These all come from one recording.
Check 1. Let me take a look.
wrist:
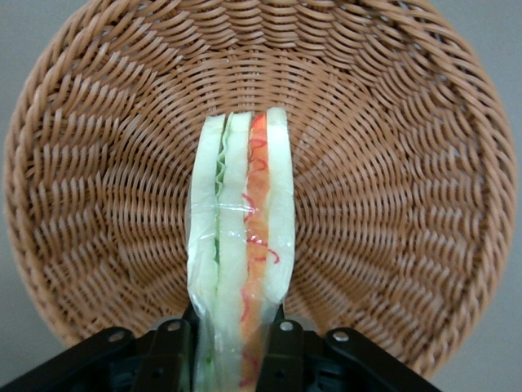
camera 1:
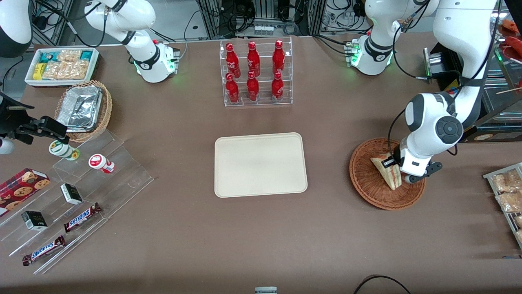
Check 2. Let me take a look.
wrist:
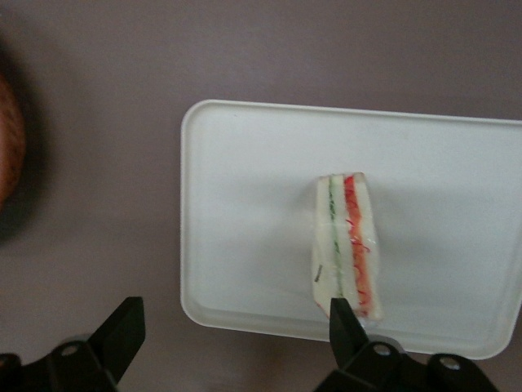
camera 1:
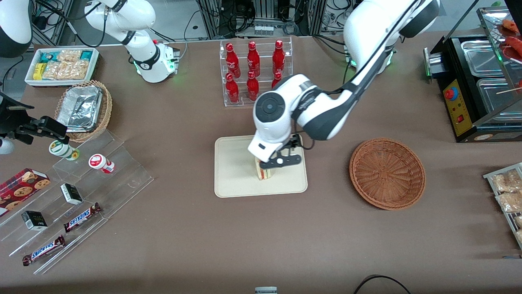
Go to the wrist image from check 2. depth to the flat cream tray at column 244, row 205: 35.5cm.
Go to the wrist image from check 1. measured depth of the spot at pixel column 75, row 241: 21.3cm.
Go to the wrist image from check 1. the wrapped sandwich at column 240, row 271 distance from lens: 13.1cm.
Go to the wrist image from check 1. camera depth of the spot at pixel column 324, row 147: 21.0cm.
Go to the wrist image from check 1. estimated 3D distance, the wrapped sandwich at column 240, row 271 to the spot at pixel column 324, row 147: 11.3cm.
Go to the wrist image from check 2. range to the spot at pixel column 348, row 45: 30.6cm.
